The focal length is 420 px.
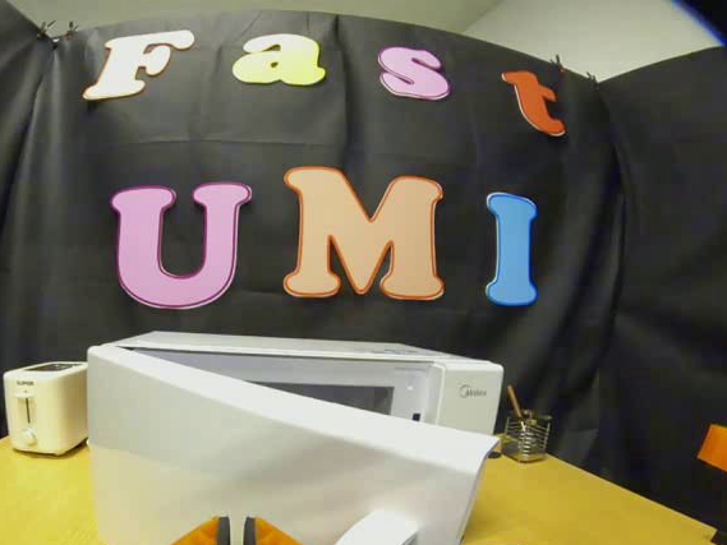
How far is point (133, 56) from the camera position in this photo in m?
0.884

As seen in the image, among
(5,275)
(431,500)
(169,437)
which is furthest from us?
(5,275)

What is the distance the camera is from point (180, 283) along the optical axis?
76.6 cm

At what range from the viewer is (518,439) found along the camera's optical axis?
728 mm

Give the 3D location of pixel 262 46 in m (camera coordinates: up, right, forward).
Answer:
(0.706, -0.205, 0.932)

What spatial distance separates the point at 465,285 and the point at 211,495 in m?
0.795

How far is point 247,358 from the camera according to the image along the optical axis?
36.7 centimetres

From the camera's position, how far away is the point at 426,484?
124 millimetres

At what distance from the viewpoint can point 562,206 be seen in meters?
1.002

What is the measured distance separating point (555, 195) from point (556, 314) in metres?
0.347

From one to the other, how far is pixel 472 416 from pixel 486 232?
0.629 m

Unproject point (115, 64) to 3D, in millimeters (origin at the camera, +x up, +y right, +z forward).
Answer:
(719, -612, 868)

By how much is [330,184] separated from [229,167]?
0.711 ft

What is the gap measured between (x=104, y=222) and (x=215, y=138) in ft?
1.084

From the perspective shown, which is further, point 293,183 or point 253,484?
point 293,183

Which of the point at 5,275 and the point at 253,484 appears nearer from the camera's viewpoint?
the point at 253,484

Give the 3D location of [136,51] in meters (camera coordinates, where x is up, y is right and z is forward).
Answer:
(0.771, -0.562, 0.892)

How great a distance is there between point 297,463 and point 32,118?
119.4 cm

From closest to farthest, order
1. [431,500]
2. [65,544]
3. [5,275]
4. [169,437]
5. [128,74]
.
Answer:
[431,500], [169,437], [65,544], [5,275], [128,74]

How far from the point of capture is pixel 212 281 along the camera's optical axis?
0.776m

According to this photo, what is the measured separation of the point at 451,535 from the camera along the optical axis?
11.4 centimetres

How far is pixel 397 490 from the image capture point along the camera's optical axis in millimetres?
128

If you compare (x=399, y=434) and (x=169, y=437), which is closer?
(x=399, y=434)
